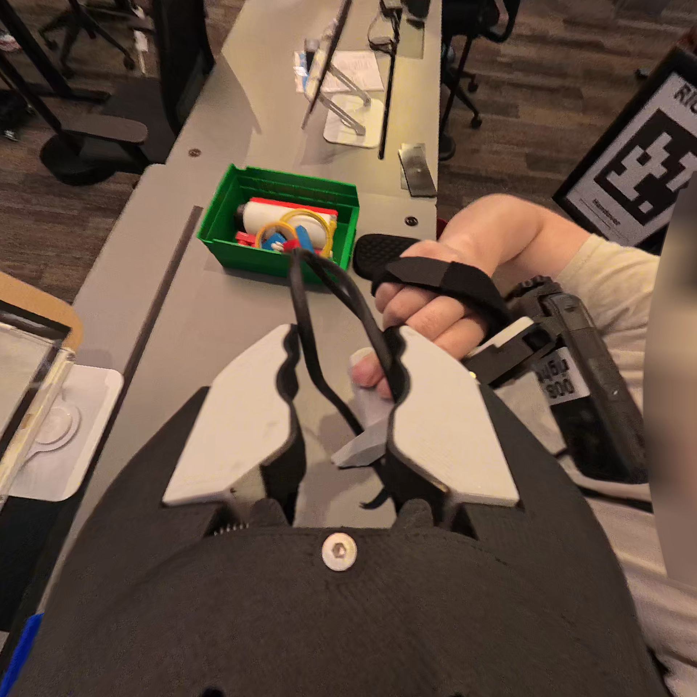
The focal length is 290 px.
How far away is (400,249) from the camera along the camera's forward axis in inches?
26.82

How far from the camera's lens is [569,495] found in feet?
0.205

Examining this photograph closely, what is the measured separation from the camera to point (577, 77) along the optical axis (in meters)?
2.238

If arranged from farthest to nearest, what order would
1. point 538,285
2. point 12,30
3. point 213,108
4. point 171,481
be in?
point 12,30
point 213,108
point 538,285
point 171,481

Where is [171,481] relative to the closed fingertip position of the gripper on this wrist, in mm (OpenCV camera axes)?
(-38, 38, -80)

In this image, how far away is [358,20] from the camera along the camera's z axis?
1.119 m

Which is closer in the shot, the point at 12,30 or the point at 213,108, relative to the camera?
the point at 213,108

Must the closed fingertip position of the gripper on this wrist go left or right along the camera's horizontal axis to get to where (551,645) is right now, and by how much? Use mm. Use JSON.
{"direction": "right", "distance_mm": 29}

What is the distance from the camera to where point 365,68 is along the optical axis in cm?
101.4

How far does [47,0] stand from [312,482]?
4.096 meters

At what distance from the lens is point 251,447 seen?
0.072 meters

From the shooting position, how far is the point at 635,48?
242.6cm

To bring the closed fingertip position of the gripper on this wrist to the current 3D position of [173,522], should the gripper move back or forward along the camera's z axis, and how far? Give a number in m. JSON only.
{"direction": "back", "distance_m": 0.087}

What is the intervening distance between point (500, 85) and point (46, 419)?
3096 mm

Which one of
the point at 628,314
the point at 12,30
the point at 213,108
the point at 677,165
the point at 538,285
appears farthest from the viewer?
the point at 12,30

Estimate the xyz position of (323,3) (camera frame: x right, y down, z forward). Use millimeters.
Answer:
(-99, -1359, 1152)

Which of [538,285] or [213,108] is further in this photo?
[213,108]

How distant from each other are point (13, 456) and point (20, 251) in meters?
1.748

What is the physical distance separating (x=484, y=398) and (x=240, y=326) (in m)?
0.589

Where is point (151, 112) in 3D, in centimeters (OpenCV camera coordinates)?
(-80.5, -96.1, 119.2)

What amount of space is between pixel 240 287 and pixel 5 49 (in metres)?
3.175

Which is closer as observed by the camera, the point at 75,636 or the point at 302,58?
the point at 75,636

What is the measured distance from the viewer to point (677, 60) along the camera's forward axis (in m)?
0.486

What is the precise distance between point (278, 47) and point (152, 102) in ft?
1.967

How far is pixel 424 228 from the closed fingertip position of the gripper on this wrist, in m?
0.677

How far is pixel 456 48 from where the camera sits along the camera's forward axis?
224.4 centimetres

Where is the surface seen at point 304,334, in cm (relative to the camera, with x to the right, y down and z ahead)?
(-2.1, -0.7, 13.7)
